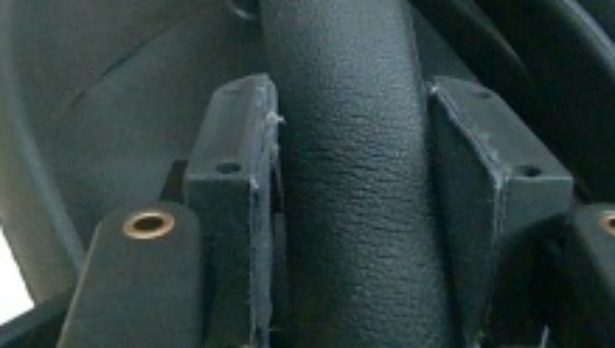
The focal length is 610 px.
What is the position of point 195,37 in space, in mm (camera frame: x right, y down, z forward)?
(-32, -39, 170)

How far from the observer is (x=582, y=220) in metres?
0.072

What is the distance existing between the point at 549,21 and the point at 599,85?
18 millimetres

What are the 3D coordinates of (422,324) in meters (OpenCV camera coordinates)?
(0.015, 0.020, 0.083)

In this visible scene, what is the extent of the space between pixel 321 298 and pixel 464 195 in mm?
24

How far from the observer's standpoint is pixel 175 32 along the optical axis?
0.171m

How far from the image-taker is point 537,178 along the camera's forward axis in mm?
74

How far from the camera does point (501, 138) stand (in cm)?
8.3

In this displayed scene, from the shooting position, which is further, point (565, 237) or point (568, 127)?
point (568, 127)

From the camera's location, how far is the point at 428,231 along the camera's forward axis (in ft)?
0.291

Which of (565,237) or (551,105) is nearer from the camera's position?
(565,237)

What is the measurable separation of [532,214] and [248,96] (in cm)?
4.4

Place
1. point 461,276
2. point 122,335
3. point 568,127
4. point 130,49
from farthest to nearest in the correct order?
1. point 130,49
2. point 568,127
3. point 461,276
4. point 122,335

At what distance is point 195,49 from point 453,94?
0.094 meters

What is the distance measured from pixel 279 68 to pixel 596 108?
0.066m

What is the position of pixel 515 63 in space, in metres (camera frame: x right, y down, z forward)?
(0.050, -0.027, 0.146)

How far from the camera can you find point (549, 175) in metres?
0.075

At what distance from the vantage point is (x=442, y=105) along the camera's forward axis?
0.093 m

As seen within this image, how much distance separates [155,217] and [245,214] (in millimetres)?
11

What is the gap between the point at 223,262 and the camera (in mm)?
76

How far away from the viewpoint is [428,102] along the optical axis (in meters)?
0.098

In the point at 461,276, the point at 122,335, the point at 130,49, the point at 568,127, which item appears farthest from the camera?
the point at 130,49
